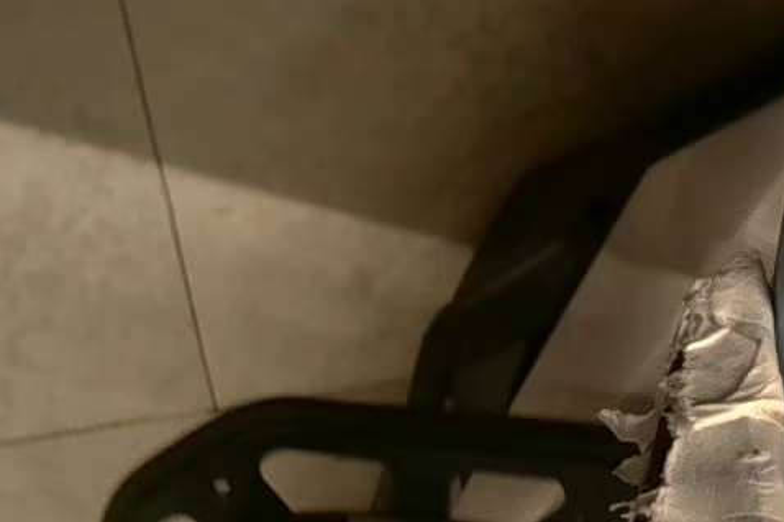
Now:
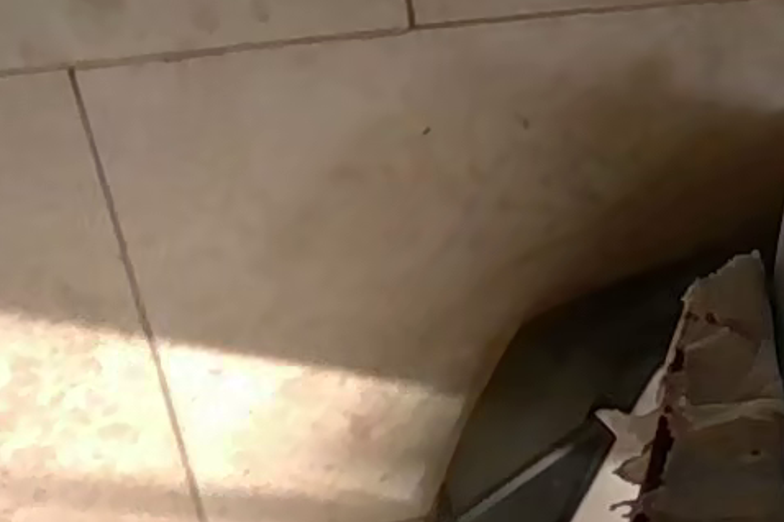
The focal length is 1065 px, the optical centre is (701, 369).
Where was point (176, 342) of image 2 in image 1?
[185, 174]
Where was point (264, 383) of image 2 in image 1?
[270, 224]
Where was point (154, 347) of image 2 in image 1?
[164, 177]
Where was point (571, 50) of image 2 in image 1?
out of view
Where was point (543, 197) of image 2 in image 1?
[548, 56]
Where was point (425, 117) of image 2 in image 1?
out of view
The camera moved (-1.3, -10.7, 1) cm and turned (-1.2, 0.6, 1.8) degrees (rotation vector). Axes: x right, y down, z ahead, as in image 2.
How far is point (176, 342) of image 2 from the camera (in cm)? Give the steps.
Match in image 1: (185, 174)
Lens distortion: small
With the camera's turn undone = (185, 174) rotated by (1.2, -0.6, -1.8) degrees = (163, 166)
Parallax in y = 166 - 342 = -176 px
Pixels from centre = 166 - 369 = -203 px
Depth = (focal length × move down - pixels from centre × move ahead) / parallax = (1065 × (-10.7) - (-203) × 1) / (-176) = (-11395.5 - (-203)) / (-176) = -11192.5 / (-176) = 63.6 cm
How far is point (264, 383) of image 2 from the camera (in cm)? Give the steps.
Match in image 1: (270, 224)
Lens distortion: small
With the camera's turn undone = (270, 224) rotated by (1.2, -0.6, -1.8) degrees = (251, 214)
Parallax in y = 214 - 383 = -169 px
Pixels from centre = 214 - 369 = -155 px
Depth = (focal length × move down - pixels from centre × move ahead) / parallax = (1065 × (-10.7) - (-155) × 1) / (-169) = (-11395.5 - (-155)) / (-169) = -11240.5 / (-169) = 66.5 cm
